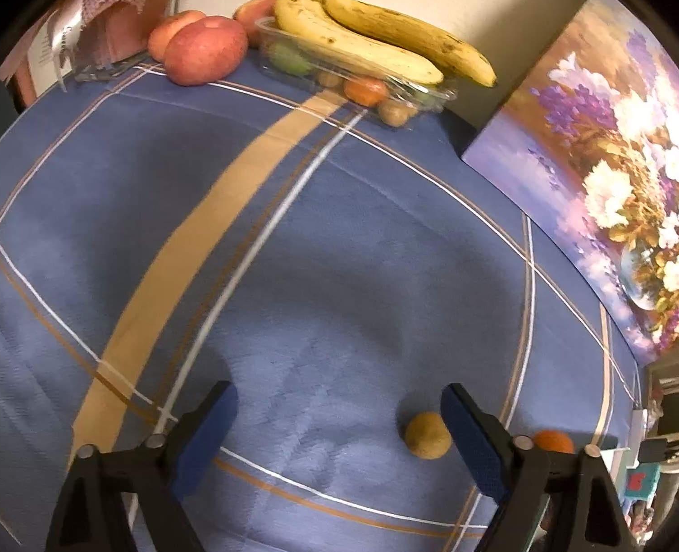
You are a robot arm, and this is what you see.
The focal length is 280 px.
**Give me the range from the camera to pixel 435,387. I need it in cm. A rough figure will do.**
14 centimeters.

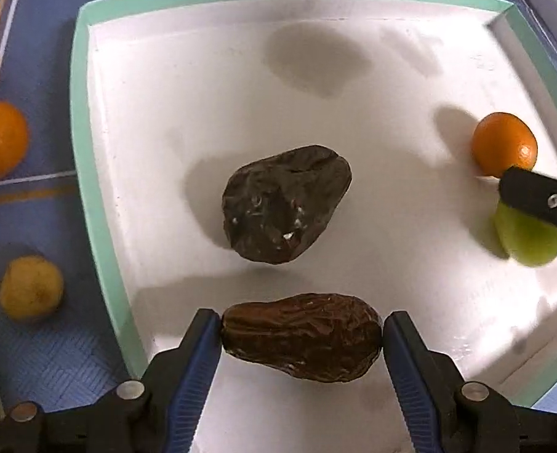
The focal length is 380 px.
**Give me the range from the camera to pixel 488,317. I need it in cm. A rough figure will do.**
17 centimeters.

